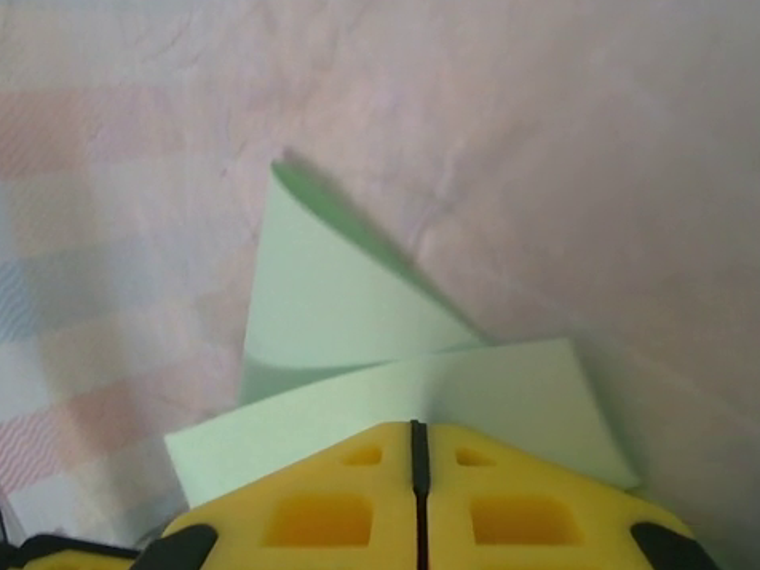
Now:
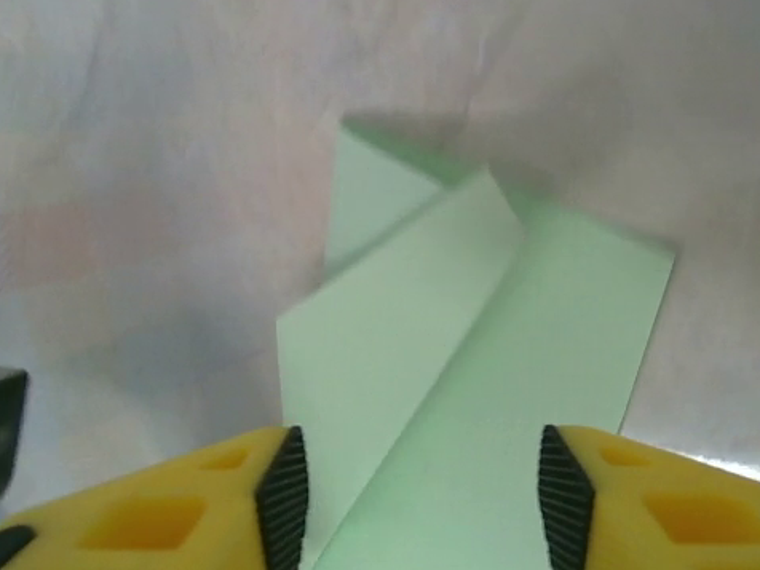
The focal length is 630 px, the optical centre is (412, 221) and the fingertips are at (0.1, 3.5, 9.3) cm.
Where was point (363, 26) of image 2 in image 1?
[290, 57]
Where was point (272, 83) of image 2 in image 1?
[183, 90]
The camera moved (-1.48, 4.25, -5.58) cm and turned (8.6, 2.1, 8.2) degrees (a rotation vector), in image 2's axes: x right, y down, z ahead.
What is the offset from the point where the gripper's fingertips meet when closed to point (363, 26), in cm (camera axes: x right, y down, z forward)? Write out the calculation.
In image 1: (290, 57)
Lens distortion: small
Without the rotation = (290, 57) rotated by (-8.6, -2.1, -8.2) degrees = (254, 174)
Shift in y = 174 − 26 = 148 px
Pixels from centre = 174 − 221 = -47 px
Depth = (focal length × move down − pixels from centre × move ahead) ÷ shift = (630 × 4.25 − (-47) × (-5.58)) ÷ 148 = (2677.5 − 262.26) ÷ 148 = 2415.24 ÷ 148 = 16.3 cm
Right of the camera = (x − centre x) × depth ÷ focal length = (363 − 412) × 16.3 ÷ 630 = -1.3 cm
Down from the camera = (y − centre y) × depth ÷ focal length = (26 − 221) × 16.3 ÷ 630 = -5.0 cm
Offset = (right, down, depth) − fingertips = (-1.3, -5.0, 16.3) − (0.1, 3.5, 9.3) = (-1.4, -8.5, 7.0) cm
Between the fingers? no
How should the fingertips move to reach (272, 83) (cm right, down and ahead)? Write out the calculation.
In image 1: (183, 90)
Lens distortion: small
Without the rotation = (183, 90) rotated by (-8.6, -2.1, -8.2) degrees = (151, 220)
Shift in y = 220 − 83 = 137 px
Pixels from centre = 220 − 221 = -1 px
Depth = (focal length × move down − pixels from centre × move ahead) ÷ shift = (630 × 4.25 − (-1) × (-5.58)) ÷ 137 = (2677.5 − 5.58) ÷ 137 = 2671.92 ÷ 137 = 19.5 cm
Right of the camera = (x − centre x) × depth ÷ focal length = (272 − 412) × 19.5 ÷ 630 = -4.3 cm
Down from the camera = (y − centre y) × depth ÷ focal length = (83 − 221) × 19.5 ÷ 630 = -4.3 cm
Offset = (right, down, depth) − fingertips = (-4.3, -4.3, 19.5) − (0.1, 3.5, 9.3) = (-4.4, -7.8, 10.2) cm
Between the fingers? no
